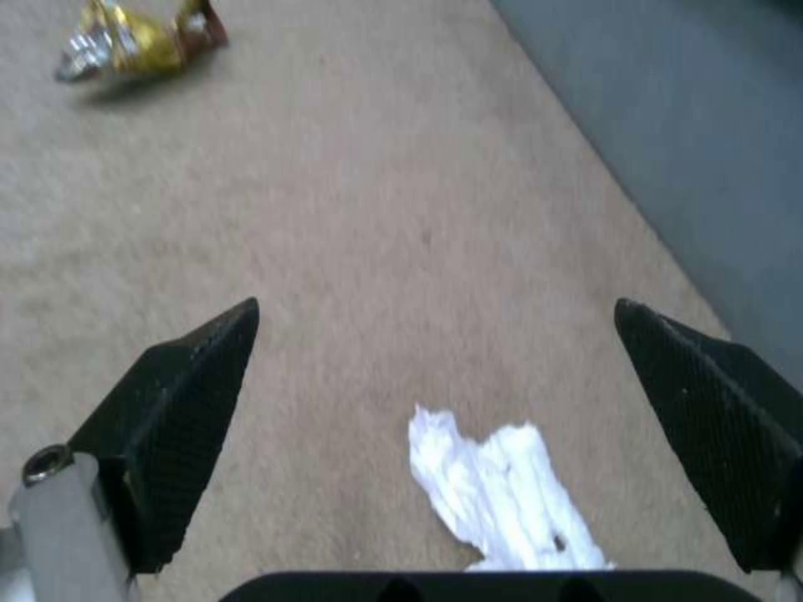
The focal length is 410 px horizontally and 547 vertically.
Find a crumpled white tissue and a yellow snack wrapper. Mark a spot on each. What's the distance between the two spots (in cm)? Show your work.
Crumpled white tissue: at (502, 493), depth ≈ 24.7 cm
Yellow snack wrapper: at (137, 42), depth ≈ 39.2 cm
Difference across the image ≈ 42.2 cm
Depth difference = 39.2 − 24.7 = 14.5 cm
Straight-line distance = √(difference across the image² + depth difference²) = √(42.2² + 14.5²) = 44.6 cm
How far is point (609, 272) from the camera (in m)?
0.343
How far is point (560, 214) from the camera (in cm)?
37.3
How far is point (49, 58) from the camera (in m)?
0.408
